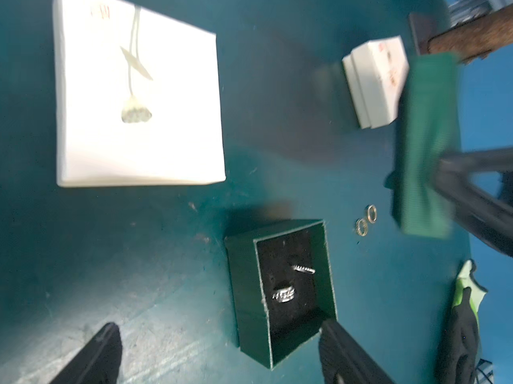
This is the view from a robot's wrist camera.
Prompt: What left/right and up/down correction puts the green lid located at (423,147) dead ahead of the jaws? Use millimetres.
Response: right 96 millimetres / up 39 millimetres

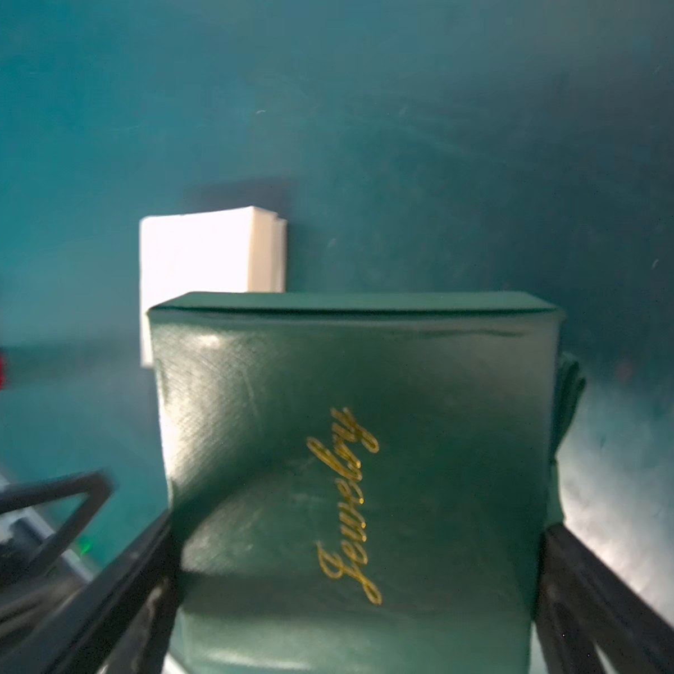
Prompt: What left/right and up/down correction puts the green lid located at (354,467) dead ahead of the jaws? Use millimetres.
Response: left 3 millimetres / up 30 millimetres

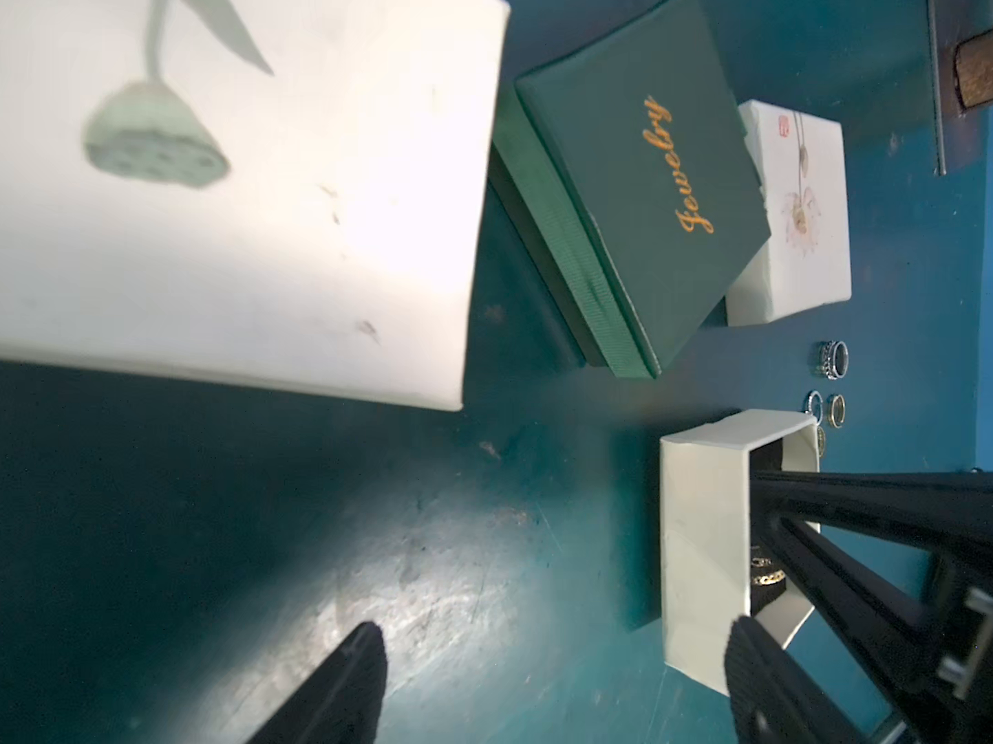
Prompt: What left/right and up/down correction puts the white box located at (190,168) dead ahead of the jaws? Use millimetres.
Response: left 56 millimetres / up 80 millimetres

